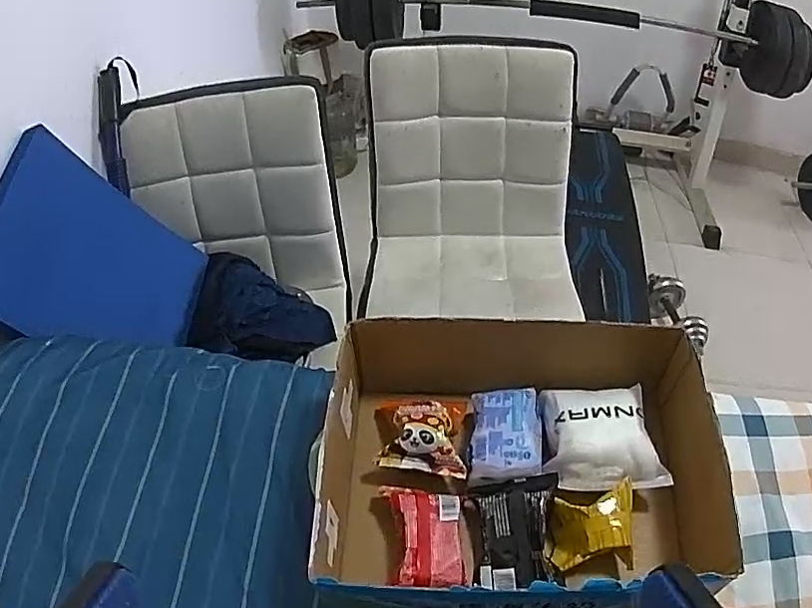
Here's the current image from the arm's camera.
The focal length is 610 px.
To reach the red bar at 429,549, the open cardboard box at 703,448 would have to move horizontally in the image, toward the left.
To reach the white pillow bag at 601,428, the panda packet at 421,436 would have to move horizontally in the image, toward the right.
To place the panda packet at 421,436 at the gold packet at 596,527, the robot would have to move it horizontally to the right in the image.
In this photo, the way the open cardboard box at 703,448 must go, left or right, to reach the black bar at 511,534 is left.
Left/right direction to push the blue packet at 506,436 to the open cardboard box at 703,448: right.
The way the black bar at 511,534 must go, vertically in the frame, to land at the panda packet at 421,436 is up.
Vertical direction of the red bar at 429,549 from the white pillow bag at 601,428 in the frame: down
